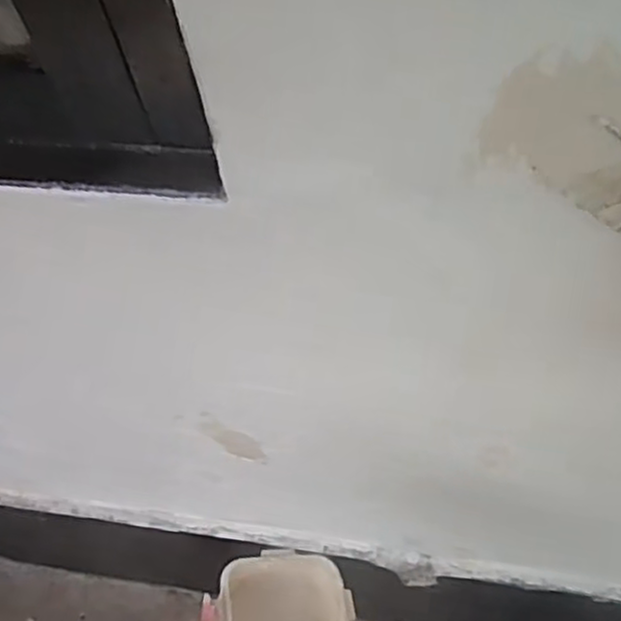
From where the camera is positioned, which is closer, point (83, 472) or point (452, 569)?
point (452, 569)

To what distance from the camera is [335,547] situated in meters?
1.108

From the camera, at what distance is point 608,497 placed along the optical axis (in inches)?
39.15

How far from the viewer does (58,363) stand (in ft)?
3.825

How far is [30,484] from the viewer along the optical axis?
124.4 centimetres

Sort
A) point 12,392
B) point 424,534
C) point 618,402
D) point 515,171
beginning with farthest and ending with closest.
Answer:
point 12,392 → point 424,534 → point 618,402 → point 515,171

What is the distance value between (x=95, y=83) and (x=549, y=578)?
908 millimetres

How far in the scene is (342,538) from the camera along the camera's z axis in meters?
1.103

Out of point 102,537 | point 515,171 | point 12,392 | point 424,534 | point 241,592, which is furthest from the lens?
point 102,537

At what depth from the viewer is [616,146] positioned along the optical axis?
1.339 feet

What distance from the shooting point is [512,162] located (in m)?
0.442

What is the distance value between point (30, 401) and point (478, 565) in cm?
76.6

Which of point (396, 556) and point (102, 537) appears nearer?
point (396, 556)

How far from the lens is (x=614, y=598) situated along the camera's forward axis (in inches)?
38.68

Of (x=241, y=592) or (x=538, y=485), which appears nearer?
(x=241, y=592)

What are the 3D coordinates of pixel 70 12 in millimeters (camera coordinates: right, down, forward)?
(-136, -170, 434)

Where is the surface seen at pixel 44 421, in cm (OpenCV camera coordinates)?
(-44.0, 18.7, 121.0)

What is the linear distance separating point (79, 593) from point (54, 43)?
1.399m

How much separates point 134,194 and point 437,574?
0.803 m

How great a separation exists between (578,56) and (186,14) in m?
0.213

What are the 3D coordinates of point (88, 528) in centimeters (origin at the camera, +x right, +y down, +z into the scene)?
(-46.8, 46.2, 151.2)

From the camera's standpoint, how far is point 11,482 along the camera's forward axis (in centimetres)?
124.3

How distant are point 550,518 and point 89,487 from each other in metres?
0.763
